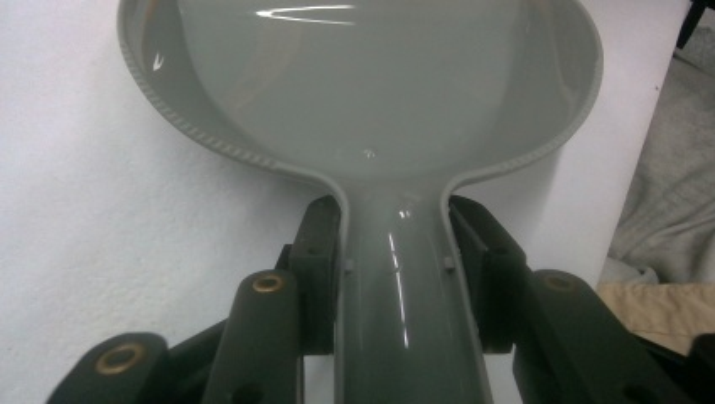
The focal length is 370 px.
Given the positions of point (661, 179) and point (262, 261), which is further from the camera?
point (661, 179)

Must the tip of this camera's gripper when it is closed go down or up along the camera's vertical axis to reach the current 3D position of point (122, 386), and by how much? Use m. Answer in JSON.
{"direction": "down", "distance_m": 0.018}

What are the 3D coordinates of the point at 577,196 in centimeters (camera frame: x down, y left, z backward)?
(-0.3, -9.6, -15.9)

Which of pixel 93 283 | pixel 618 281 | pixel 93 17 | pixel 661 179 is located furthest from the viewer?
pixel 661 179

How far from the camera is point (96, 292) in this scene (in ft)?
0.425

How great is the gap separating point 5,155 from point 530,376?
0.192 metres

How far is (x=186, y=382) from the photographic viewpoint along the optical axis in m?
0.061

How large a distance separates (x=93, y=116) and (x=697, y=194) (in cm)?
42.5

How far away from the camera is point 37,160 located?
144mm

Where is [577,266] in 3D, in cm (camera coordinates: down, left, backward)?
(2.6, -8.8, -14.5)

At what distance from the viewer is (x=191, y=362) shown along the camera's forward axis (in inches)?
2.49

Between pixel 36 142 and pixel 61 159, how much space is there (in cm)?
1.3

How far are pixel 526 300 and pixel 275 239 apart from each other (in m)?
0.098

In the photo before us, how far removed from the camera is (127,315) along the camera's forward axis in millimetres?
127

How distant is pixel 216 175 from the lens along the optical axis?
0.149 meters

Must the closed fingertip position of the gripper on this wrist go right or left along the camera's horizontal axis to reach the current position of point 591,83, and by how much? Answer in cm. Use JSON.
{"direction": "right", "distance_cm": 7.6}

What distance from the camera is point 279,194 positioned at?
146 millimetres

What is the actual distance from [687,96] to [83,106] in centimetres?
44.0

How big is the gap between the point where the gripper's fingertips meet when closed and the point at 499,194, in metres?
0.066

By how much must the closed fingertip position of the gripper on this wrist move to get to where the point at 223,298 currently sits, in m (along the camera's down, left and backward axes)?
(0.028, 0.059, -0.020)

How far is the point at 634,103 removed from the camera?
18.6 cm

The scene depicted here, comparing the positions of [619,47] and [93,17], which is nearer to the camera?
[93,17]

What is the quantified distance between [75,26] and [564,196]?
0.236 meters

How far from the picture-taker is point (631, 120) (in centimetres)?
18.1

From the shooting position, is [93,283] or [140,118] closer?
[93,283]

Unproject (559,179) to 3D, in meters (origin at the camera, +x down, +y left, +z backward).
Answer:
(-0.010, -0.089, -0.162)

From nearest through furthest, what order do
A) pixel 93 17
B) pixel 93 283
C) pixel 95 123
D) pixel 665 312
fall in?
pixel 93 283 < pixel 95 123 < pixel 93 17 < pixel 665 312
